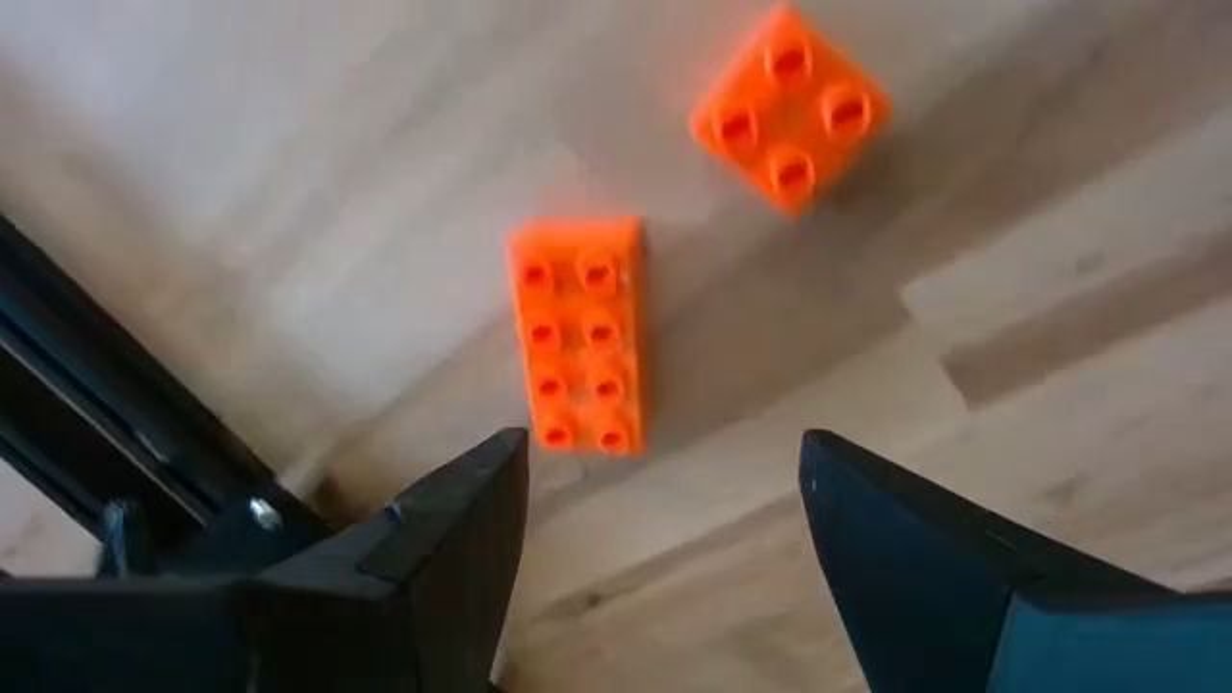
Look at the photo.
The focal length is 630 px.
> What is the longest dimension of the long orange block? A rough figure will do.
Around 0.07m long.
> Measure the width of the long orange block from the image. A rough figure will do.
About 0.03m.
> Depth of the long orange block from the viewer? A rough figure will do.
Maybe 0.17m.
